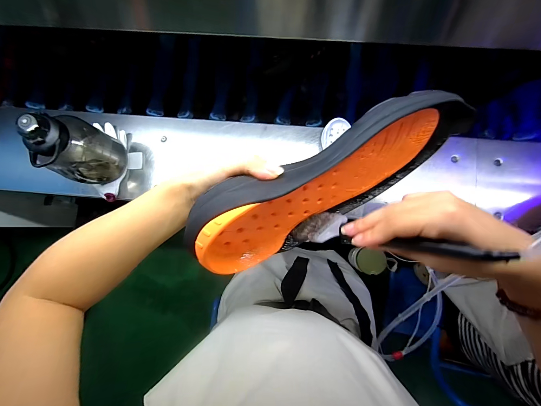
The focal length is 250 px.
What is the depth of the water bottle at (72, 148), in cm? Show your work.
Edges: (16, 128), (127, 167)
Actual size ~ 26.5 cm
Size in pixels = sqrt((127 - 16)**2 + (167 - 128)**2) = 118 px
Distance from the camera = focal length * actual size / size in pixels = 250 * 26.5 / 118 = 56.1 cm
